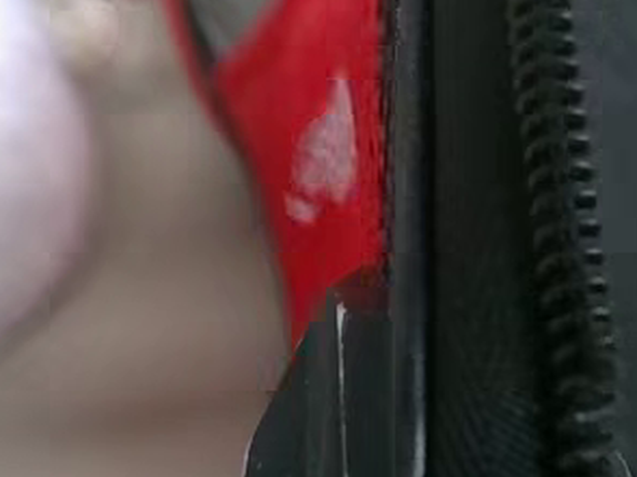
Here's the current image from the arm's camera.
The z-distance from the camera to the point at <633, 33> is 264 mm.
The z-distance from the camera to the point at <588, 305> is 62 mm.
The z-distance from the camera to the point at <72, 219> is 163 mm.
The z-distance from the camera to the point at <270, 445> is 72 mm.
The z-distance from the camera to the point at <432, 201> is 65 mm.
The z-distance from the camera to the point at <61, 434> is 164 mm.
